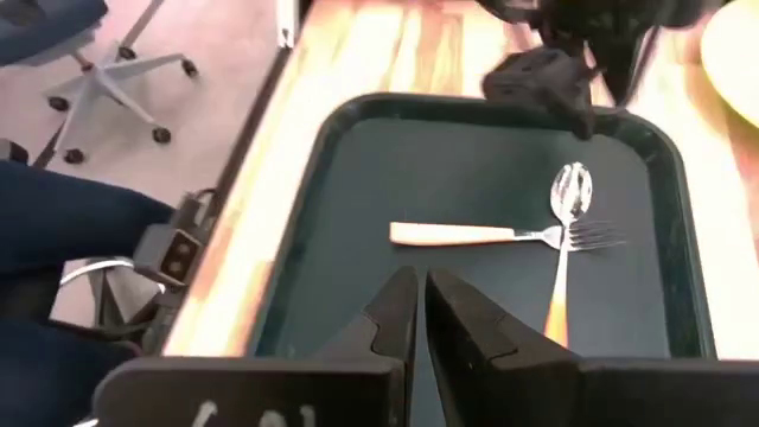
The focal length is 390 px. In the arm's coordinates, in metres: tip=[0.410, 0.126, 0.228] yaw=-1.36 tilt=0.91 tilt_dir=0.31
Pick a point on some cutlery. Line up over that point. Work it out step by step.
Cutlery: at (571, 192)
Spot straight below the gripper: (437, 389)
Gap right in the picture ≈ 0.139 m
Gap up in the picture ≈ 0.170 m
Picture right, in the arm's axes = (cos(yaw), sin(yaw)) = (cos(-1.36), sin(-1.36)) = (0.209, -0.978)
Picture up, in the arm's axes = (-sin(yaw), cos(yaw)) = (0.978, 0.209)
Move = gap right · picture right + gap up · picture up = 0.139 · (0.209, -0.978) + 0.170 · (0.978, 0.209) = (0.195, -0.100) m
Goal = tip + move = (0.410, 0.126) + (0.195, -0.100) = (0.605, 0.026) m
Distance to move = √(0.195² + (-0.100)²) = 0.219 m
Lined up before moving (within 0.02 m)? 0.219 ≥ 0.02, so no
